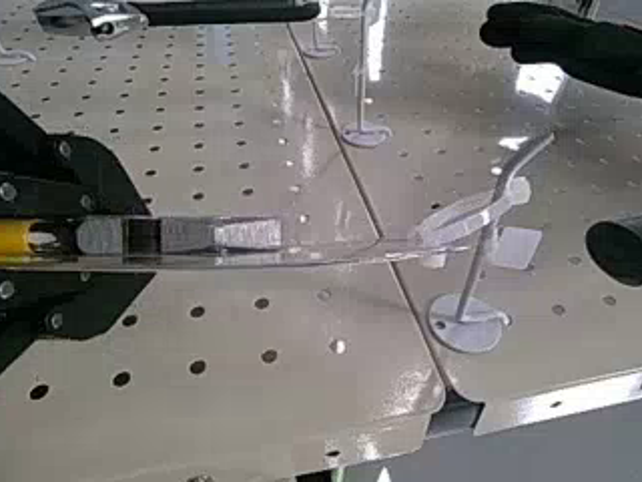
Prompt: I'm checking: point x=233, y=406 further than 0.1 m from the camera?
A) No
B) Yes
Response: B) Yes

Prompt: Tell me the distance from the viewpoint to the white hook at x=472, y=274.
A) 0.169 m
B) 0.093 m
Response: A) 0.169 m

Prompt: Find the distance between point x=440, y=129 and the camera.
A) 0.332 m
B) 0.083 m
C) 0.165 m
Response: A) 0.332 m

